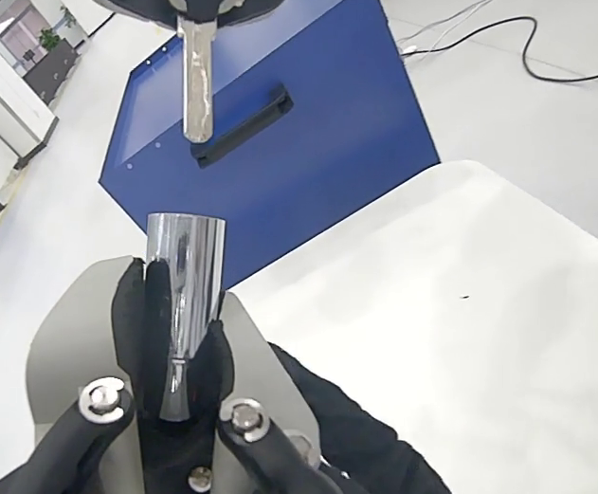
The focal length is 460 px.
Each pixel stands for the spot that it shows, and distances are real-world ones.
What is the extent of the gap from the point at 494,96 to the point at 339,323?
4.905 ft

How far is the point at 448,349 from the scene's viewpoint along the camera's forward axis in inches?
17.26

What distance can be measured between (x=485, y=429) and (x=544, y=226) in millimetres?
215

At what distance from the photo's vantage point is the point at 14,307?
8.583ft

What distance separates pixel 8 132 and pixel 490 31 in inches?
225.28

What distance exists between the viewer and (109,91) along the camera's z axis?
18.581ft

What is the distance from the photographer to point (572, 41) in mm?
1762

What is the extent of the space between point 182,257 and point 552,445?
1.114 feet

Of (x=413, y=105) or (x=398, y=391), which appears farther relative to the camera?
(x=413, y=105)

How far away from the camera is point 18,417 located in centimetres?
171.6

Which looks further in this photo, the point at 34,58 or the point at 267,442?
the point at 34,58

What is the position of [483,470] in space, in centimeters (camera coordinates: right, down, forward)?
(13.5, 16.2, 34.9)

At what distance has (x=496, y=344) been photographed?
16.58 inches

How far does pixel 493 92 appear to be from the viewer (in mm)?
1783

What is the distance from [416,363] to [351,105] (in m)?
0.35

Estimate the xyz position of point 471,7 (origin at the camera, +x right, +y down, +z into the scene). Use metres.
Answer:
(0.737, -1.042, 2.310)

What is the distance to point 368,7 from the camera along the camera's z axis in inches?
22.85

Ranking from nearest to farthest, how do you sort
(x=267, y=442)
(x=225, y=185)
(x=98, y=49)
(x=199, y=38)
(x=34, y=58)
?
(x=267, y=442), (x=199, y=38), (x=225, y=185), (x=34, y=58), (x=98, y=49)

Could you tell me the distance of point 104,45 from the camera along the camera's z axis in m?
6.91

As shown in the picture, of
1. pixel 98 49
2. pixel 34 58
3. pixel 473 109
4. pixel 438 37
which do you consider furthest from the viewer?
pixel 98 49

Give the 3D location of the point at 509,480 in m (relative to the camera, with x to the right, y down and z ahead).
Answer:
(0.147, 0.163, 0.337)

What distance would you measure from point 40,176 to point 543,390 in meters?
5.49

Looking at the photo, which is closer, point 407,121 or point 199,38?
point 199,38
